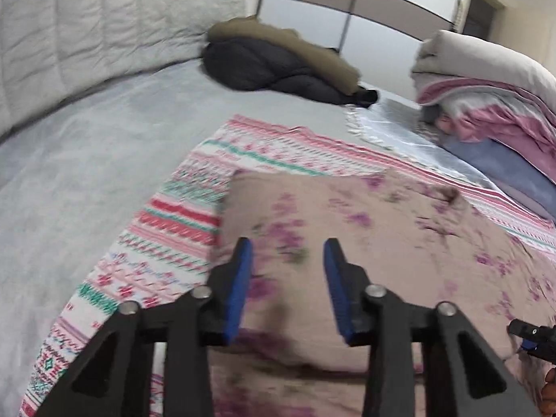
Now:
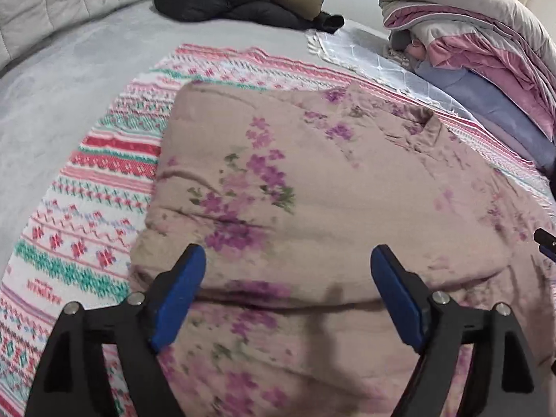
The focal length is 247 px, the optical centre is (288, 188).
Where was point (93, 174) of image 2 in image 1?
[161, 236]
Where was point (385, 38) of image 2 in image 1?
[415, 108]
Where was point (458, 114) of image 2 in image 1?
[482, 185]
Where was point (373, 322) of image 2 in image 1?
hidden
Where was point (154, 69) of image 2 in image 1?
[213, 141]
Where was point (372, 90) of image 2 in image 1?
[405, 170]
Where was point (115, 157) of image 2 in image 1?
[183, 224]
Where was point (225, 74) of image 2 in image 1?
[277, 154]
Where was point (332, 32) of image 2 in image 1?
[368, 106]
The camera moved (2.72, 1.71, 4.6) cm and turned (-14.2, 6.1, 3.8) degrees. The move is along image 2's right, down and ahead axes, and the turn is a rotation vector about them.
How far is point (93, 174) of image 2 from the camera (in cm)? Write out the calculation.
Same point in image 1: (161, 236)
Lens distortion: too large to triangulate
Depth ≈ 17.8 cm
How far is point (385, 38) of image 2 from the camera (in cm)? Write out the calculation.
Same point in image 1: (415, 108)
Lens distortion: too large to triangulate
Depth ≈ 89.6 cm
